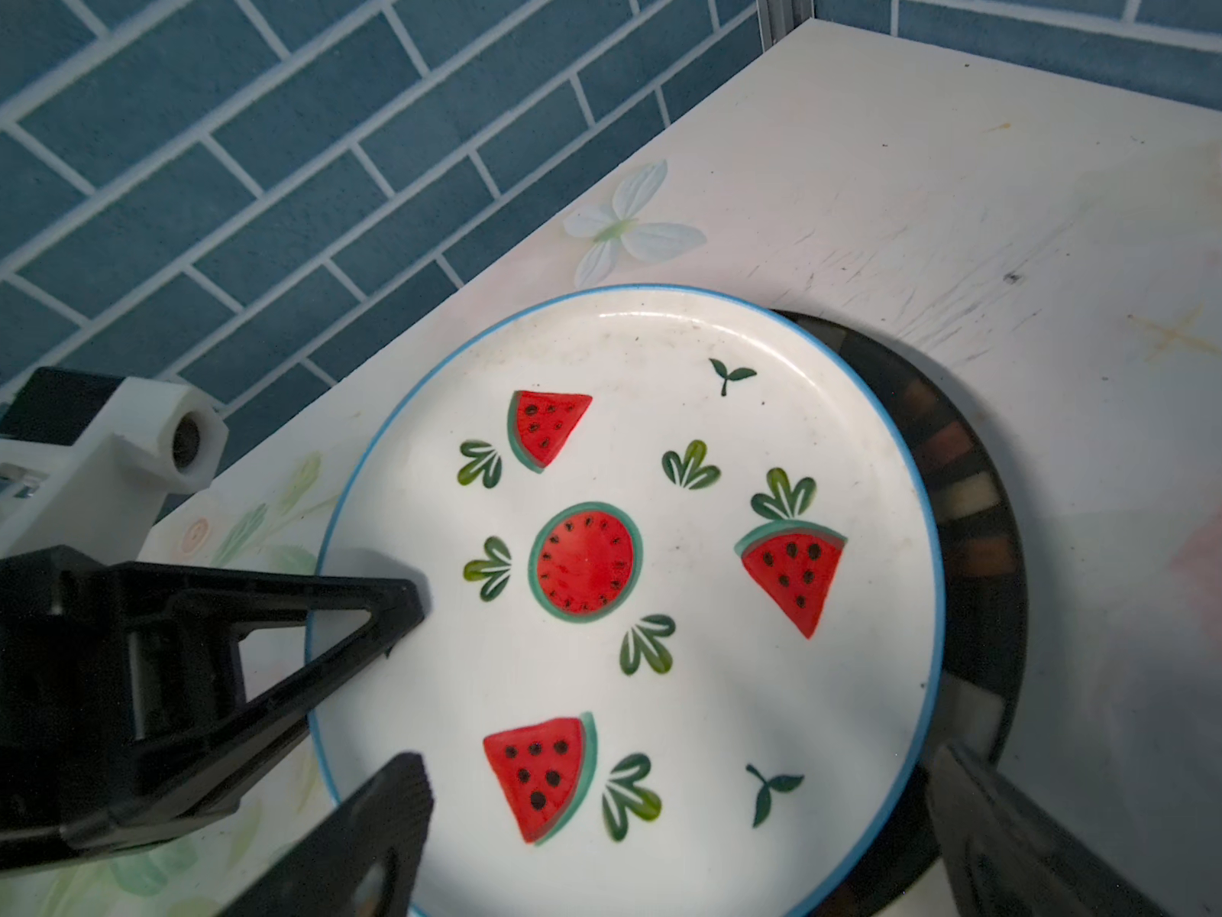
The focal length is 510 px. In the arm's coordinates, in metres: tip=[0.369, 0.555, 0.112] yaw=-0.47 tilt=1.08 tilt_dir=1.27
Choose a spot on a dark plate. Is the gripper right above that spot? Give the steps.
Dark plate: at (986, 556)
Spot straight below the gripper: (736, 799)
Offset right in the image ≈ 0.082 m
Offset up in the image ≈ 0.059 m
Image right, in the arm's axes = (cos(yaw), sin(yaw)) = (cos(-0.47), sin(-0.47)) = (0.892, -0.453)
Image up, in the arm's axes = (-sin(yaw), cos(yaw)) = (0.453, 0.892)
Move = offset right * image right + offset up * image up = 0.082 * (0.892, -0.453) + 0.059 * (0.453, 0.892) = (0.100, 0.015) m
Goal = tip + move = (0.369, 0.555) + (0.100, 0.015) = (0.469, 0.570) m
Length of the move = sqrt(0.100^2 + 0.015^2) = 0.101 m
Lined up (within 0.02 m)? 0.101 >= 0.02, so no
